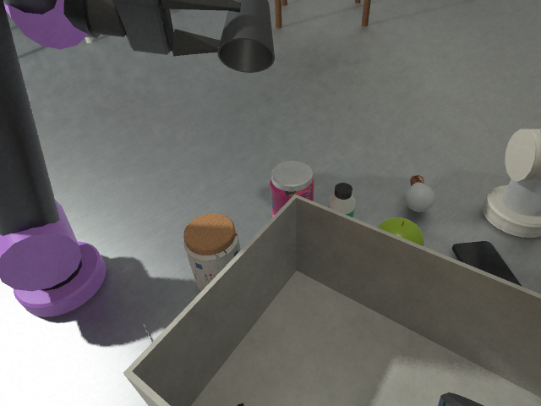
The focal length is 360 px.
**Of the spot at pixel 248,359 and the bulb at 419,194, which lies nearer to the camera?**
The spot at pixel 248,359

**Find out if the jar at 210,246 is farther than 300 millimeters from the camera**
Yep

**Please report the distance between the lens and the cup at 248,28. Answer in millimetres.**
524 millimeters

